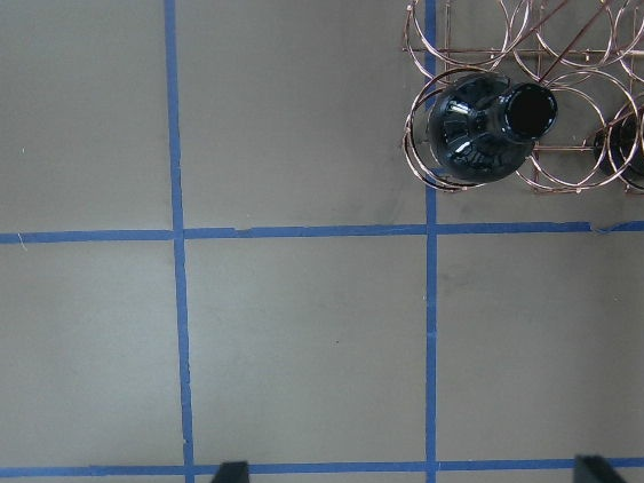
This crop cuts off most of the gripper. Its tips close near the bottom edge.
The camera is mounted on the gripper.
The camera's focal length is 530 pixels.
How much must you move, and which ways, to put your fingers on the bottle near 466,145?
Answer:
Right: 4.9 cm, up: 11.9 cm, forward: 19.0 cm
